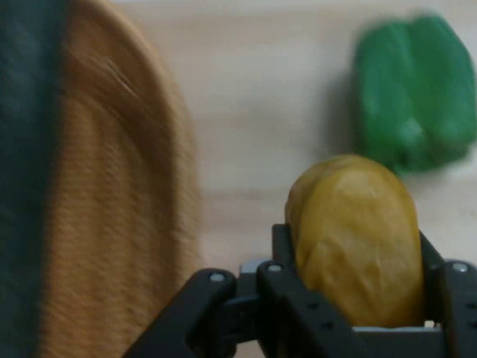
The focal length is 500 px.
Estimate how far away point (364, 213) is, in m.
0.15
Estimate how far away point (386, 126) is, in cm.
27.5
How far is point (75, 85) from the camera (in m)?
0.34
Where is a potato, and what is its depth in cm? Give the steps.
Position in the image: (354, 239)
Edge pixels: (293, 248), (419, 236)
Apparent span = sqrt((419 - 293)**2 + (248 - 236)**2) = 127 px
Physical span ~ 3.8 cm
Depth = focal length * physical span / apparent span = 500 * 3.8 / 127 = 15.0 cm
